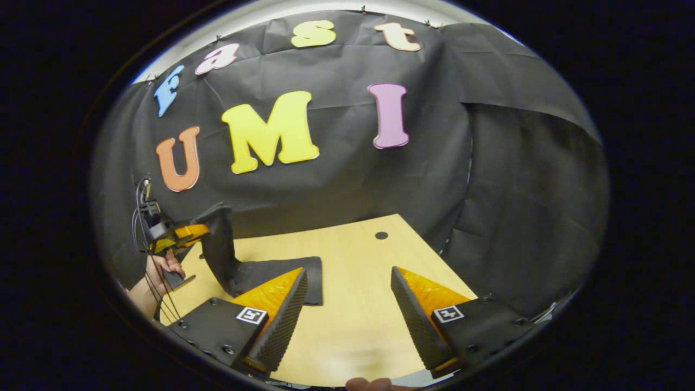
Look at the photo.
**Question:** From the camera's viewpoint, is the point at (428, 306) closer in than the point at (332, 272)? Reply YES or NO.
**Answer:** YES

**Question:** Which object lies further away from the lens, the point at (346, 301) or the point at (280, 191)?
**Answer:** the point at (280, 191)

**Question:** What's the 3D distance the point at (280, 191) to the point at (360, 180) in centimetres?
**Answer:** around 32.7 cm

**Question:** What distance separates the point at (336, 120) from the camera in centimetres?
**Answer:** around 59.5 cm

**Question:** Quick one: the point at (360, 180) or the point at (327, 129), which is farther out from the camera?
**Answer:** the point at (360, 180)

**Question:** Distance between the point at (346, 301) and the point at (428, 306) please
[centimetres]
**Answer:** around 42.3 cm

